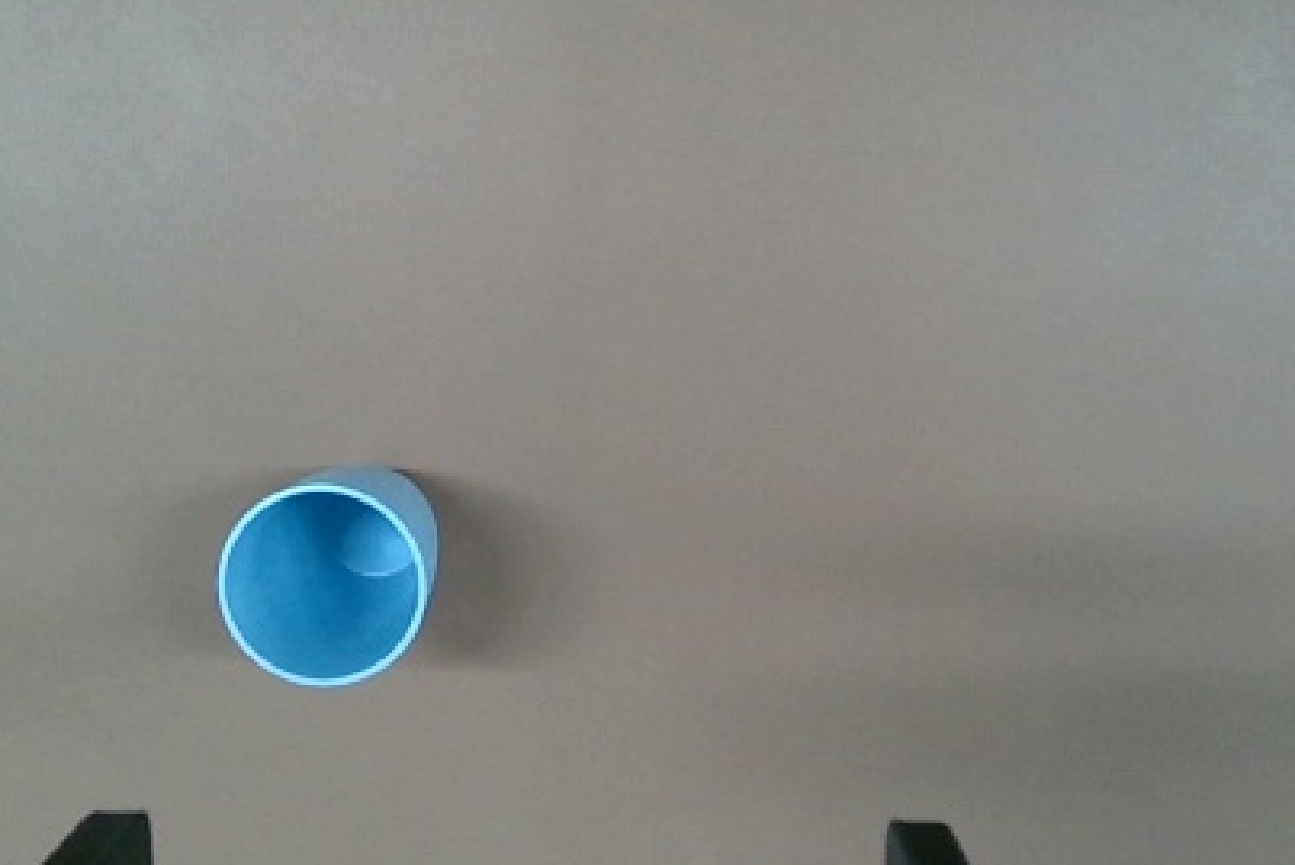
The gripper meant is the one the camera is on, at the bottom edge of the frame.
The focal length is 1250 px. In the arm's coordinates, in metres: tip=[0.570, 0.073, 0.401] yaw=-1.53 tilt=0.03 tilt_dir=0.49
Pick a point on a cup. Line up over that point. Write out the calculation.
Cup: pixel (326, 586)
Spot straight below the gripper: (592, 448)
Offset right in the picture ≈ -0.116 m
Offset up in the picture ≈ -0.056 m
Picture right, in the arm's axes = (cos(yaw), sin(yaw)) = (cos(-1.53), sin(-1.53)) = (0.041, -0.999)
Picture up, in the arm's axes = (-sin(yaw), cos(yaw)) = (0.999, 0.041)
Move = offset right × picture right + offset up × picture up = -0.116 × (0.041, -0.999) + (-0.056) × (0.999, 0.041) = (-0.061, 0.114) m
Goal = tip + move = (0.570, 0.073) + (-0.061, 0.114) = (0.509, 0.187) m
Length of the move = √((-0.061)² + 0.114²) = 0.129 m
Lined up already (within 0.02 m)? 0.129 ≥ 0.02, so no
